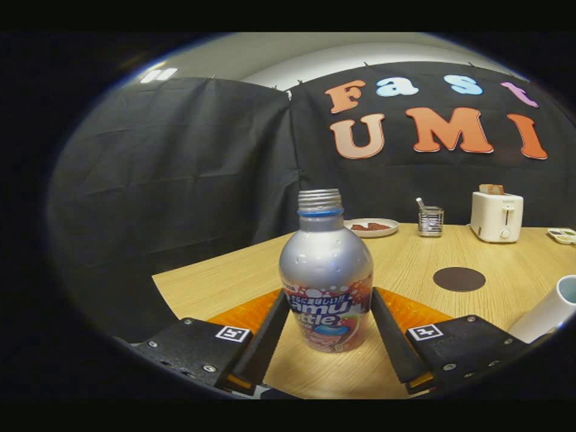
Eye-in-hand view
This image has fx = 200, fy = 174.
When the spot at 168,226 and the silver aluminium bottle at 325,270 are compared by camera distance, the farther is the spot at 168,226.
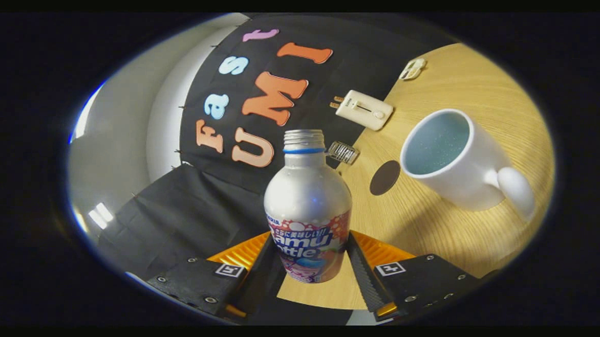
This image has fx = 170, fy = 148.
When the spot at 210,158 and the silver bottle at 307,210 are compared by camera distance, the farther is the spot at 210,158.
